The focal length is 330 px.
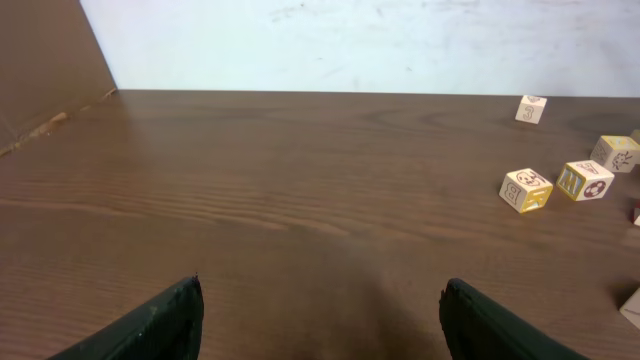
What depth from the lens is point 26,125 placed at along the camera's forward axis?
1.625 feet

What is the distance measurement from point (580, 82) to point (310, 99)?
0.44 metres

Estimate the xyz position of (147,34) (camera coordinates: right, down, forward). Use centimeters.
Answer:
(-31.7, -26.4, 58.3)

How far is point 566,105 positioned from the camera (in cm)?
50.5

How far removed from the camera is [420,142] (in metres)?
0.44

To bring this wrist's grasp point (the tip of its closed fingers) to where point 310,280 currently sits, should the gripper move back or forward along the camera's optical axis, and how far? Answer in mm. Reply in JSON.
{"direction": "forward", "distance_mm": 177}

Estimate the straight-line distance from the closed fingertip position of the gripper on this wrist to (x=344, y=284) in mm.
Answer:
181

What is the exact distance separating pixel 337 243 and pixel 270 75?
400 millimetres

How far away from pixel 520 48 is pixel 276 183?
433mm

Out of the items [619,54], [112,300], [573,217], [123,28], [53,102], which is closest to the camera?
[112,300]

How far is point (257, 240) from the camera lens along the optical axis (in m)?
0.31

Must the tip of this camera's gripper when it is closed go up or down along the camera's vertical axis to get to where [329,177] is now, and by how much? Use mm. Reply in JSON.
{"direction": "up", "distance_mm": 37}

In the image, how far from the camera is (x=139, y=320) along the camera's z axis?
67 millimetres

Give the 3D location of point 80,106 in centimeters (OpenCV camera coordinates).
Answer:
(-43.7, -13.4, 58.1)

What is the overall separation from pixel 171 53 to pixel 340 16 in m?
0.32

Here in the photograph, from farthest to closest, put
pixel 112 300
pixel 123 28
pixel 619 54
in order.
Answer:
pixel 123 28, pixel 619 54, pixel 112 300

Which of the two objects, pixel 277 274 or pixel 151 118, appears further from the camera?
pixel 151 118

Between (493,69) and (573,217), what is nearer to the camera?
(573,217)

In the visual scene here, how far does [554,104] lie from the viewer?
510 millimetres

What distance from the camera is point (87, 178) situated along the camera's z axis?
0.41 m

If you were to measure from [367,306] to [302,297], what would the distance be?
5.2 cm

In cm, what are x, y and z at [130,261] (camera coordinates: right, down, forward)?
(-17.8, 7.5, 29.8)

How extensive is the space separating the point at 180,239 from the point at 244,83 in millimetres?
382

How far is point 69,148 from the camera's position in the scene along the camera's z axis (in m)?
0.48

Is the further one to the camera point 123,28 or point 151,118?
point 123,28

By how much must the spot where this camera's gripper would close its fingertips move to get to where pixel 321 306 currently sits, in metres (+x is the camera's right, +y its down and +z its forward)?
(0.000, 0.064, 0.157)

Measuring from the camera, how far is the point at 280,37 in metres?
0.55
